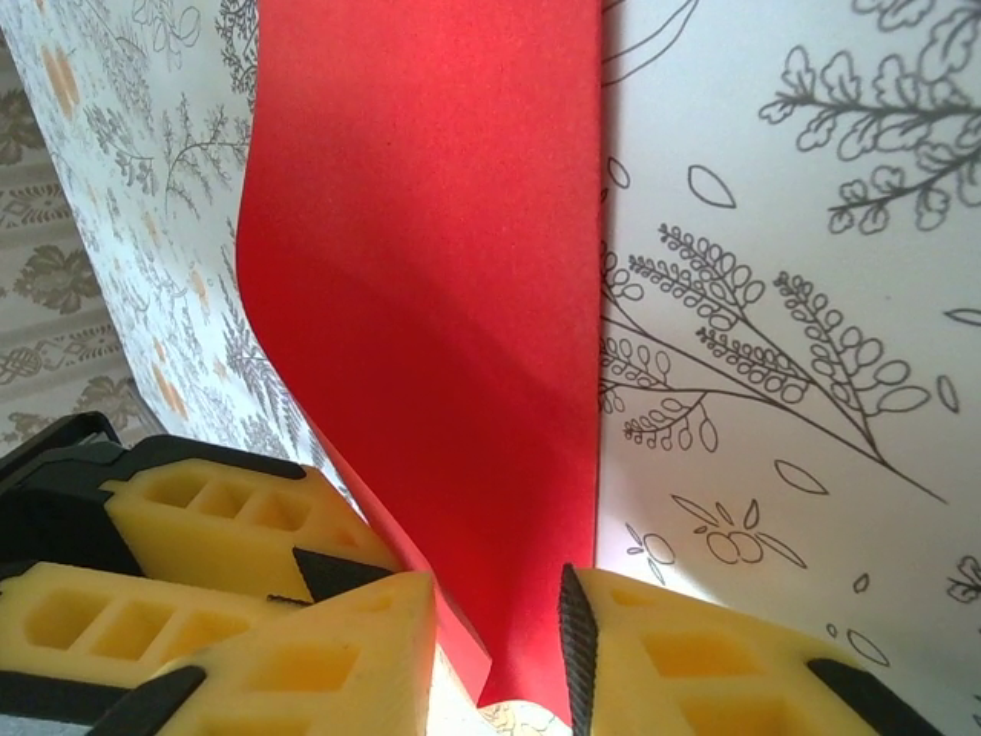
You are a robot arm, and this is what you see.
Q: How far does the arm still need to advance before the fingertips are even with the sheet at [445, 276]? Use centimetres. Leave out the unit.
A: 3.9
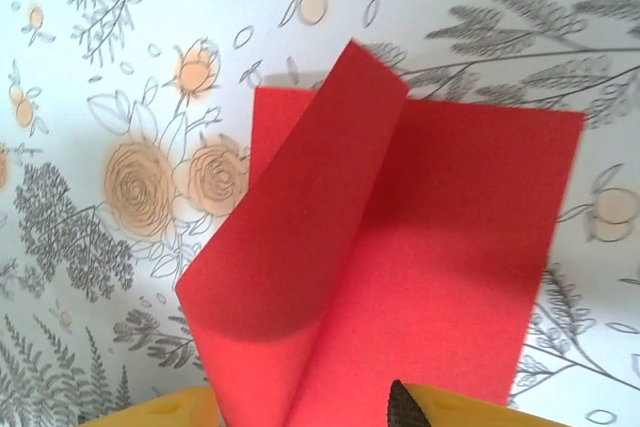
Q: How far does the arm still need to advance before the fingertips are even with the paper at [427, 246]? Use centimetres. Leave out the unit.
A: 4.2
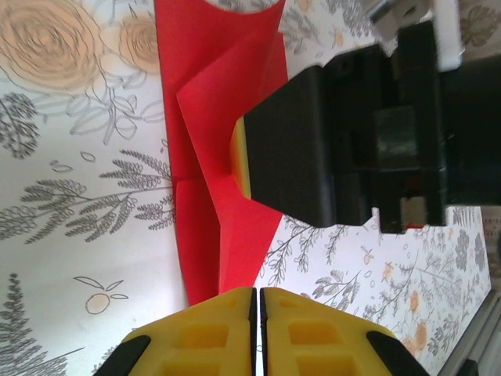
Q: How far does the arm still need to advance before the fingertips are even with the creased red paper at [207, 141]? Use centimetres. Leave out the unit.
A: 8.4
